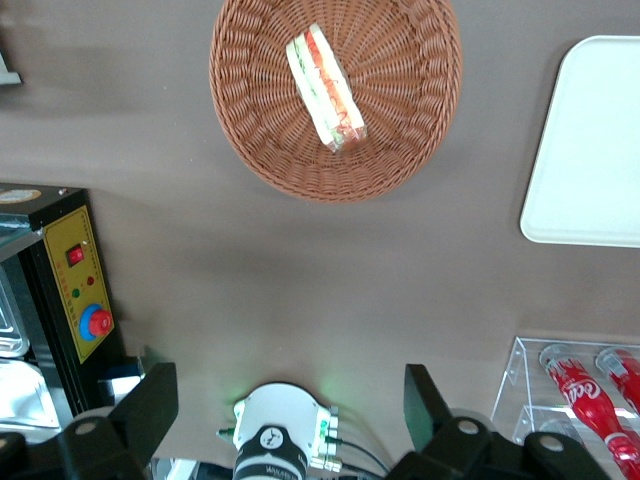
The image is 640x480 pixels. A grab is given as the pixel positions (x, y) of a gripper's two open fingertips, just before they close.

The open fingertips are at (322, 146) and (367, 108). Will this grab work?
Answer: Yes

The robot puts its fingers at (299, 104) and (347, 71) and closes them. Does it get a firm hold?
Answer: Yes

